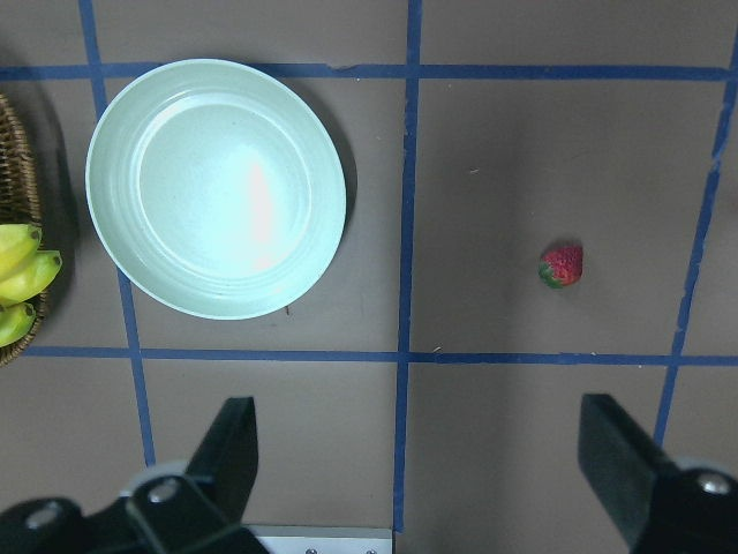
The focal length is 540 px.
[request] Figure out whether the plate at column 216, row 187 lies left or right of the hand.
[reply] Left.
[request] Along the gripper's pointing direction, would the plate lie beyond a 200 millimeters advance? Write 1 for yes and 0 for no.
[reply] 1
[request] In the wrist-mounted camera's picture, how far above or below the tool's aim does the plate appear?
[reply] Up by 52 millimeters.
